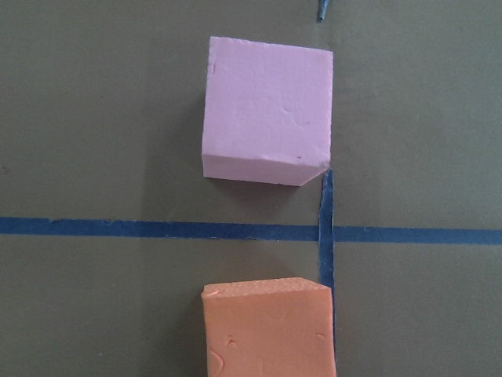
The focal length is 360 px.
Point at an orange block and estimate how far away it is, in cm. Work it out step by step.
Position in the image: (269, 327)
Edge pixels: (206, 332), (332, 326)
Size in the image = √((332 - 206)² + (332 - 326)²) = 126 px
Physical size ≈ 5.6 cm
Distance = focal length × physical size / size in the image = 360 × 5.6 / 126 = 16.0 cm
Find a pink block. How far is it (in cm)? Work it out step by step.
Position in the image: (267, 115)
Edge pixels: (205, 107), (330, 117)
Size in the image = √((330 - 205)² + (117 - 107)²) = 125 px
Physical size ≈ 6.1 cm
Distance = focal length × physical size / size in the image = 360 × 6.1 / 125 = 17.6 cm
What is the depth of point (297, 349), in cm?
16.2
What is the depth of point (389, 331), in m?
0.227
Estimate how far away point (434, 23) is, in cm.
26.3
